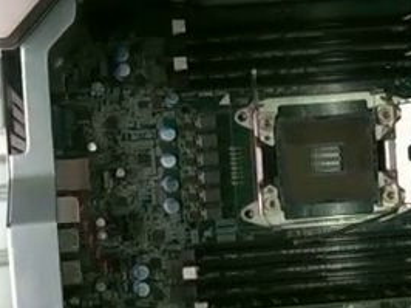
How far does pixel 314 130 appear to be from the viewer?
14.52 inches

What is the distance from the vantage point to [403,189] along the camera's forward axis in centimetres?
36.7

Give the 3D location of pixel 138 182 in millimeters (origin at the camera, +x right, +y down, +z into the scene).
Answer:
(-39, 16, 351)

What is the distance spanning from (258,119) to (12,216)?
0.195 meters

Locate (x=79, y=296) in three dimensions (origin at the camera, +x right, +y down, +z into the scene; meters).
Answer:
(-0.072, 0.081, 0.338)

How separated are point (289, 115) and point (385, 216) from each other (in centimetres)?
8.1

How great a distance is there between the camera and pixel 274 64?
0.367 m

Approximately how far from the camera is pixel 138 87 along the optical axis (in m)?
0.354

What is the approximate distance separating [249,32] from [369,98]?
0.080 m

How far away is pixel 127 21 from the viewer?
35.2 cm

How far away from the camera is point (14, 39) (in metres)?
0.208

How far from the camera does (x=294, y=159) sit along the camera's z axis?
1.199 feet

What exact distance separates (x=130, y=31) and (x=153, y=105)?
4.4cm

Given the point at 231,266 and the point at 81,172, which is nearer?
the point at 81,172

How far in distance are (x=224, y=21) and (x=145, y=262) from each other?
0.477ft

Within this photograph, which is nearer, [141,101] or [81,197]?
[81,197]

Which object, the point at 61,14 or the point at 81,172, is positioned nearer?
the point at 61,14

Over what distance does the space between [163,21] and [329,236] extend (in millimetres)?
157

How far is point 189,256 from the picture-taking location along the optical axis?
1.104ft

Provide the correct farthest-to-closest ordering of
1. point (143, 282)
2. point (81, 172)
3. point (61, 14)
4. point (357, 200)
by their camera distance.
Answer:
point (357, 200) > point (143, 282) > point (81, 172) > point (61, 14)

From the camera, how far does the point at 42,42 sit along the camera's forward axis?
214 millimetres

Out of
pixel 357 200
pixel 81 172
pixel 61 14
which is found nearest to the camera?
pixel 61 14

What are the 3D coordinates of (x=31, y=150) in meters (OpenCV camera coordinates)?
(-0.062, -0.001, 0.211)
